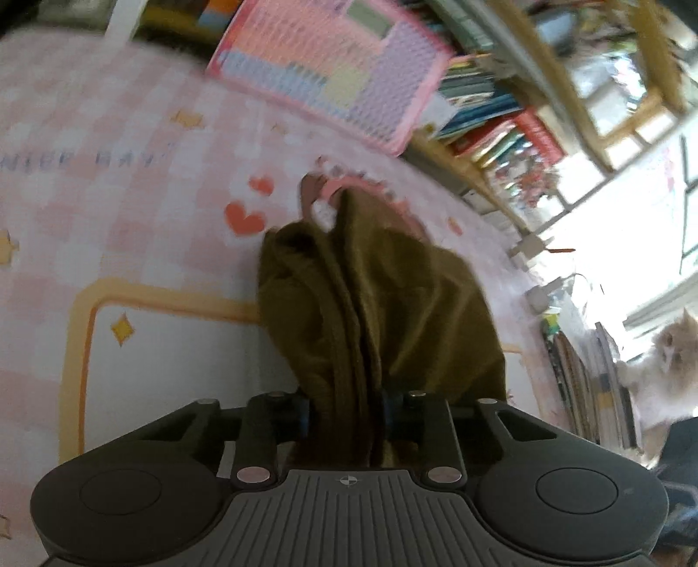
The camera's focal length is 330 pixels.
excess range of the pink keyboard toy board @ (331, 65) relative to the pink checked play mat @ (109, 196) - 7.1 inches.
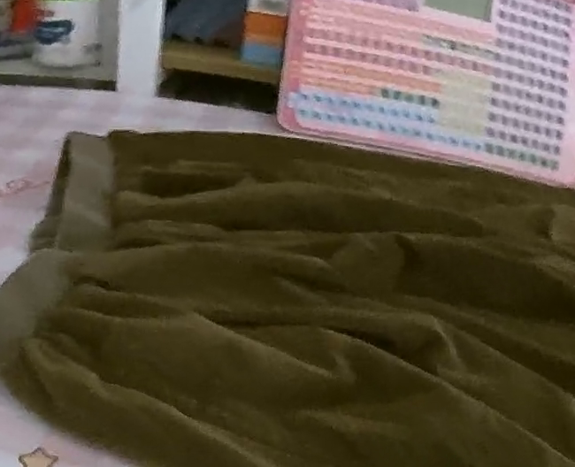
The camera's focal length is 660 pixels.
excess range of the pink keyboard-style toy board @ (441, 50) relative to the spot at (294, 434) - 14.3 inches.
